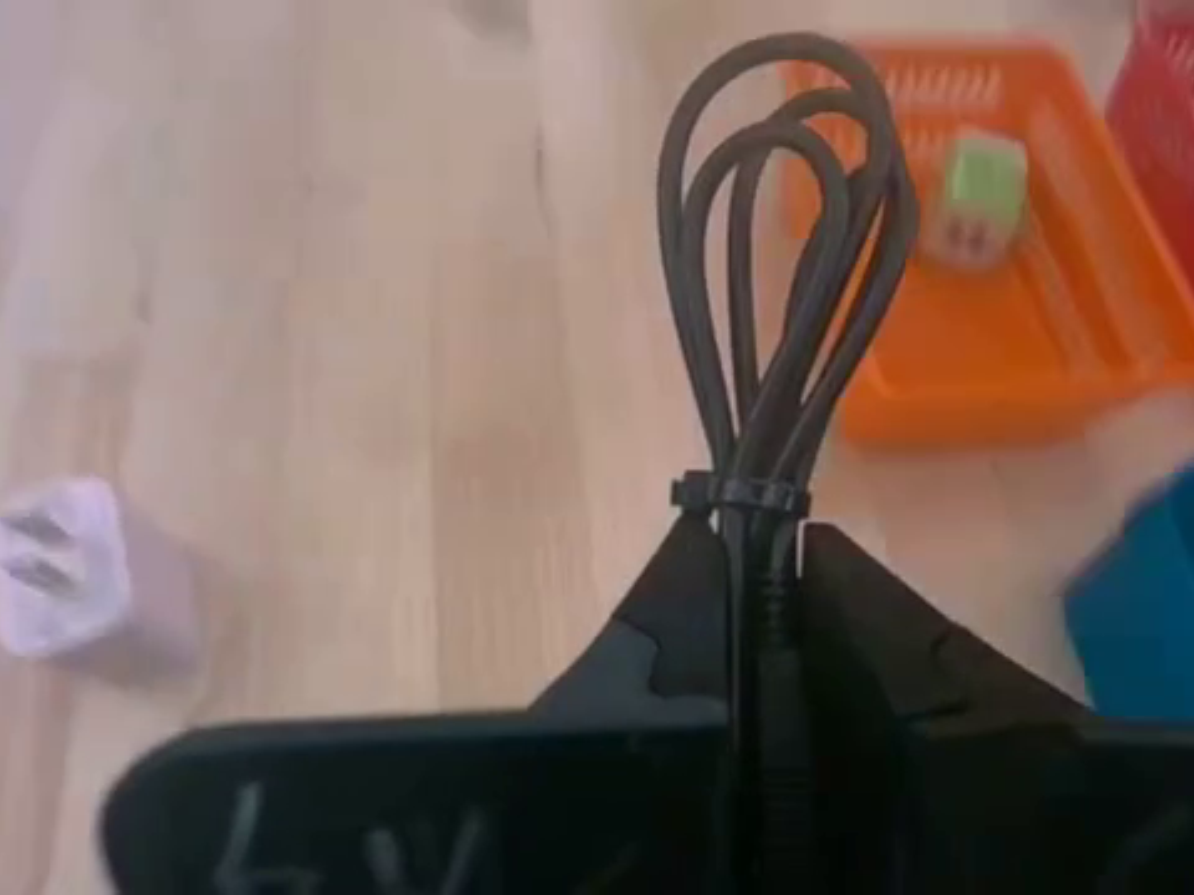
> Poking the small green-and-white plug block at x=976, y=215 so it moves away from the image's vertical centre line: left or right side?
left
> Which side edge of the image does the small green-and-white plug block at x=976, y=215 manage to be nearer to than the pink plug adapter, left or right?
right
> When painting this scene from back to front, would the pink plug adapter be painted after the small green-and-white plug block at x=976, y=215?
yes
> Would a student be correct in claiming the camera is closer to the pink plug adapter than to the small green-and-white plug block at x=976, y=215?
yes
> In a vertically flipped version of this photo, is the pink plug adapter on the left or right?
left
